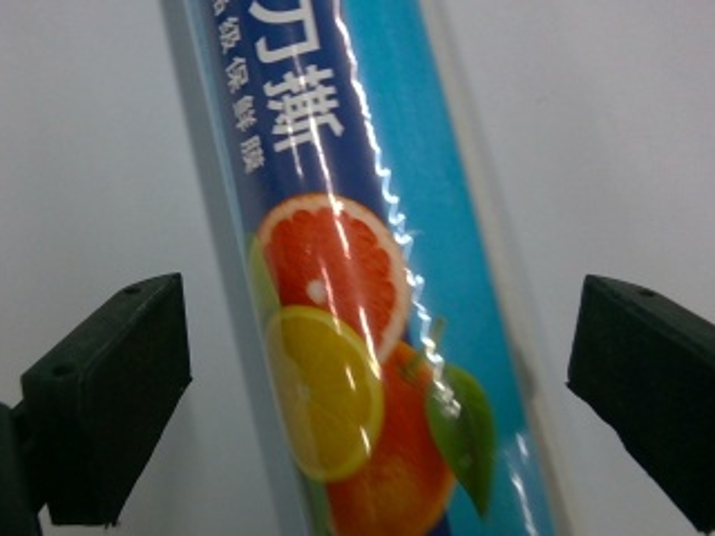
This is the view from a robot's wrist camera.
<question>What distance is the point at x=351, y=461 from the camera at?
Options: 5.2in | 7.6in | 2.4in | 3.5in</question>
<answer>3.5in</answer>
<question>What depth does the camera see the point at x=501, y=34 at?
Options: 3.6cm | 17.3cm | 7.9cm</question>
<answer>17.3cm</answer>
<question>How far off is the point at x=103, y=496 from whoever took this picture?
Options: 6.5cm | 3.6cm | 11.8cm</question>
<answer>6.5cm</answer>
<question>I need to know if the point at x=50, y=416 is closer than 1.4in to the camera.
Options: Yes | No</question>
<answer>No</answer>
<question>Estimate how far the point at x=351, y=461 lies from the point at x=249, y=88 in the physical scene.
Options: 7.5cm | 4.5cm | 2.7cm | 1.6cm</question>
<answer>7.5cm</answer>
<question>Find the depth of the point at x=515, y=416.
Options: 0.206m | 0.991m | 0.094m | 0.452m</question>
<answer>0.094m</answer>
